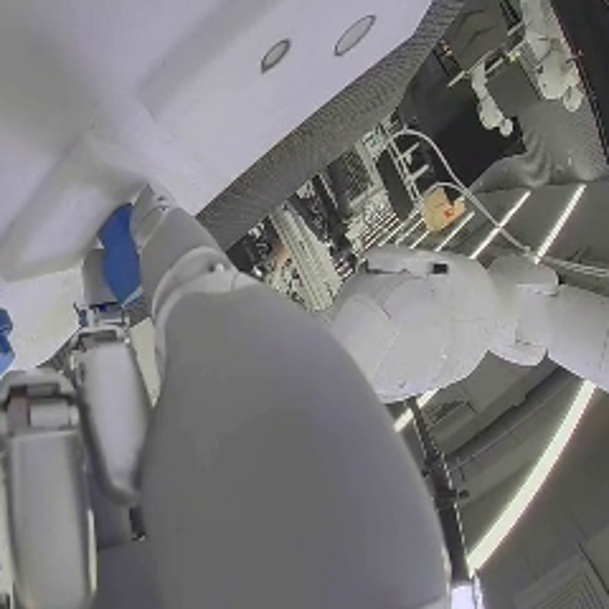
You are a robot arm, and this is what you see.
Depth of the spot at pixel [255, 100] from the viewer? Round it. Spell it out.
Fourteen centimetres
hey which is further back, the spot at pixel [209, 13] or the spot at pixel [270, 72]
The spot at pixel [270, 72]
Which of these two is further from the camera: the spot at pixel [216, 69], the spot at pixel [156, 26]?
The spot at pixel [216, 69]
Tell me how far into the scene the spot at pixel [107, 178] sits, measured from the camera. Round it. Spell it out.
Ten centimetres
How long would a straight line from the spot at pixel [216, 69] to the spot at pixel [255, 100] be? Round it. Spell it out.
Four centimetres
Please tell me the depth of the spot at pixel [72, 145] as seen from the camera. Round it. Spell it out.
Seven centimetres
